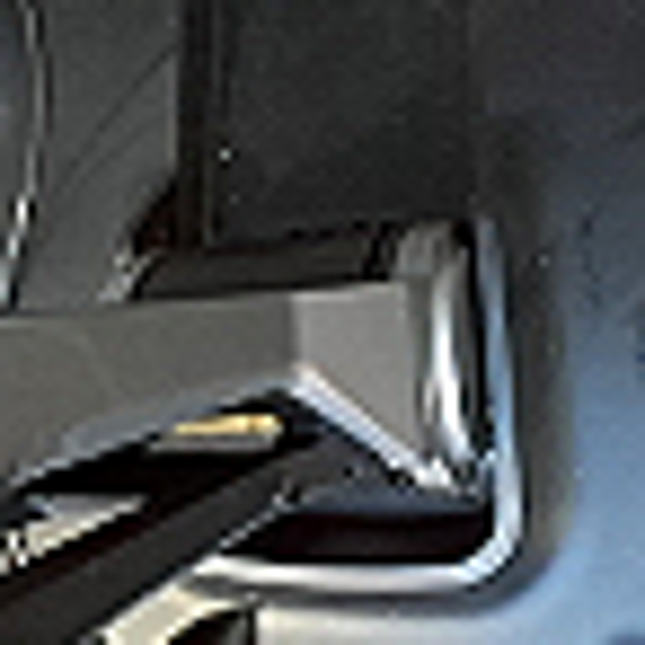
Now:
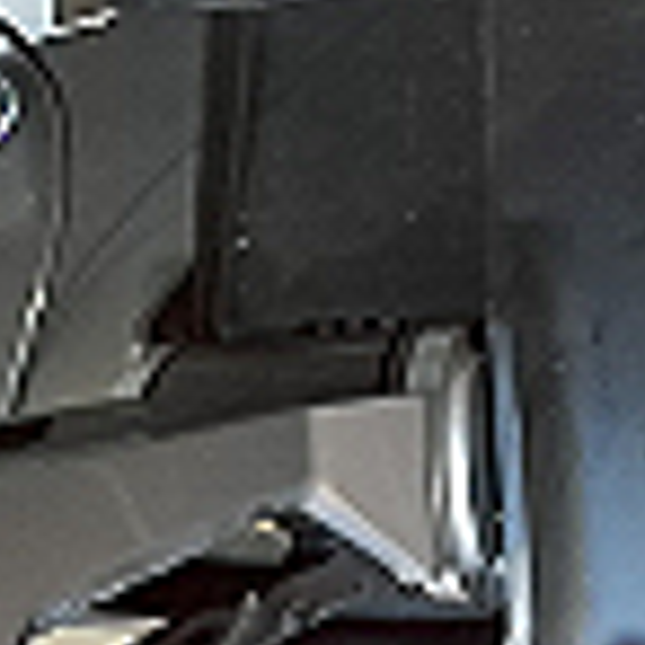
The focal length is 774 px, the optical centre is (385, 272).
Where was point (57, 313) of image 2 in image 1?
[40, 227]
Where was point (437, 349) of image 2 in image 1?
[422, 240]
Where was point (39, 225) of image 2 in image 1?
[18, 137]
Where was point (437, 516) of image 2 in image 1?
[423, 406]
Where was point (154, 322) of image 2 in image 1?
[137, 233]
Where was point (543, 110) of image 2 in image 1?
[529, 2]
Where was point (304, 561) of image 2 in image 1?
[292, 445]
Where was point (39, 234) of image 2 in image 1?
[20, 145]
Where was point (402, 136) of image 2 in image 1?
[385, 37]
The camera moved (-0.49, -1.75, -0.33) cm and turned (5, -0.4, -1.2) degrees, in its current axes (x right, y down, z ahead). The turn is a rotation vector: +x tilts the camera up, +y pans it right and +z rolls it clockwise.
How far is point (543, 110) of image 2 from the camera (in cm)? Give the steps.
Same point in image 1: (529, 2)
Lens distortion: small
Without the rotation = (529, 2) rotated by (-5, 0.4, 1.2) degrees = (536, 78)
Disparity in y = 78 − 110 = -32 px
Pixels from centre = 78 − 272 = -194 px
Depth = (focal length × move down − pixels from centre × move ahead) / disparity = (774 × (-1.75) − (-194) × (-0.33)) / (-32) = (-1354.5 − 64.02) / (-32) = -1418.52 / (-32) = 44.3 cm
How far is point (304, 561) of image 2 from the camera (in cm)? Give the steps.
Same point in image 1: (292, 445)
Lens distortion: small
Without the rotation = (292, 445) rotated by (-5, 0.4, 1.2) degrees = (291, 515)
Disparity in y = 515 − 561 = -46 px
Pixels from centre = 515 − 272 = 243 px
Depth = (focal length × move down − pixels from centre × move ahead) / disparity = (774 × (-1.75) − 243 × (-0.33)) / (-46) = (-1354.5 − (-80.19)) / (-46) = -1274.31 / (-46) = 27.7 cm
